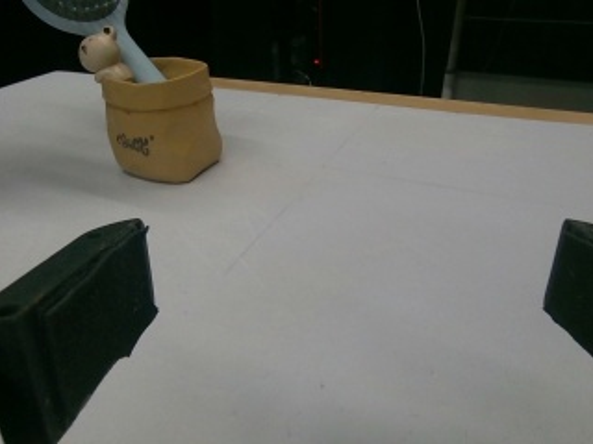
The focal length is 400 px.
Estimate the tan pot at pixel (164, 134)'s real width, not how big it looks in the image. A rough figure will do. roughly 8 cm
